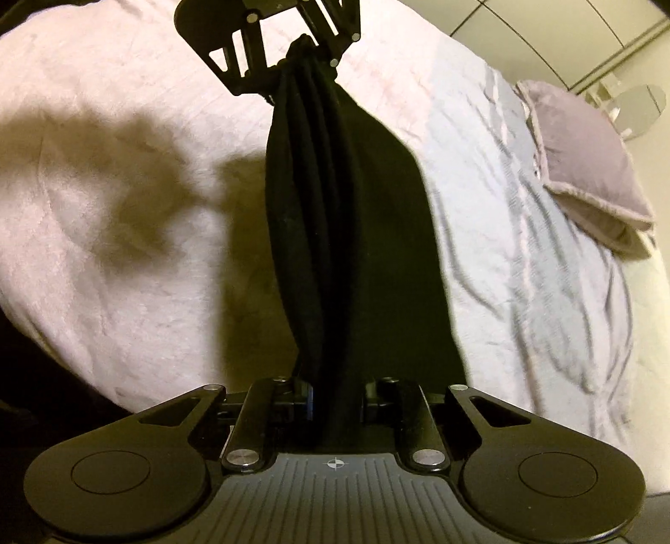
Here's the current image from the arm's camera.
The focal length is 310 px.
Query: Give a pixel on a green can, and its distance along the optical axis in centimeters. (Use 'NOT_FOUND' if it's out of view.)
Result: NOT_FOUND
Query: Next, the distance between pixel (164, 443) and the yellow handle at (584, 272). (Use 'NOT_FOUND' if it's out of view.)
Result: NOT_FOUND
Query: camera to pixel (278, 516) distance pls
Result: About 4 centimeters.
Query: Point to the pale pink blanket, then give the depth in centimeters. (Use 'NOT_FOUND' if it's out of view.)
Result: (103, 234), 21 centimeters
